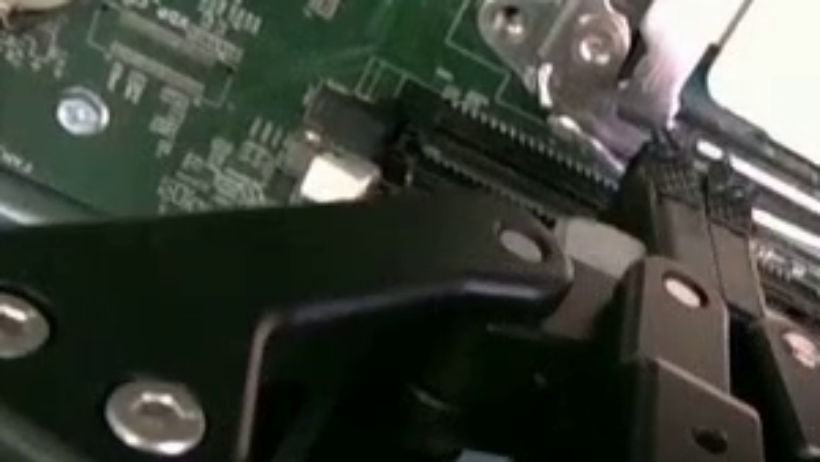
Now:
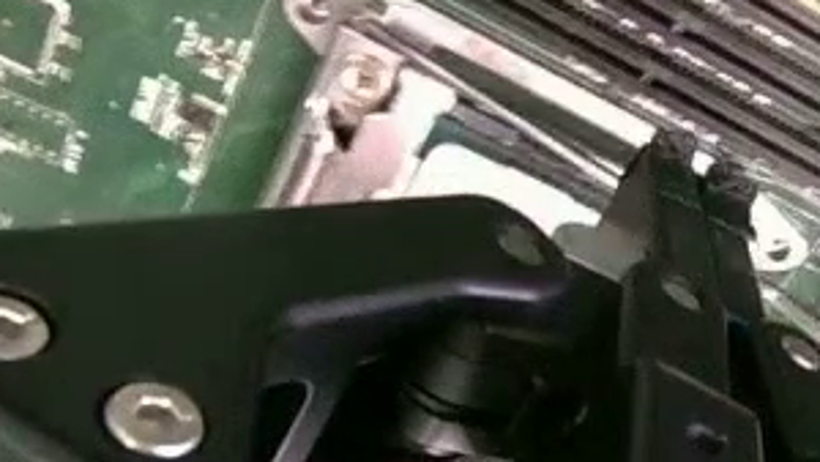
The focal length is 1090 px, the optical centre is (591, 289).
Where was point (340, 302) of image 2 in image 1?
on the gripper
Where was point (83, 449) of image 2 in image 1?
on the gripper
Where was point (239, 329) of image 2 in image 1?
on the gripper
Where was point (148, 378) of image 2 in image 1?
on the gripper
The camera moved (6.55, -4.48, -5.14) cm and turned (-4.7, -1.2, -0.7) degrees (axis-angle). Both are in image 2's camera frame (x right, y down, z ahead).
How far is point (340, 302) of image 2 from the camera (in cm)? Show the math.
In image 1: it moves with the camera, so can't triangulate
Estimated depth: about 9.2 cm
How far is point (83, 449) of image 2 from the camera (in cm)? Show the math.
In image 1: it moves with the camera, so can't triangulate
Estimated depth: about 6.7 cm
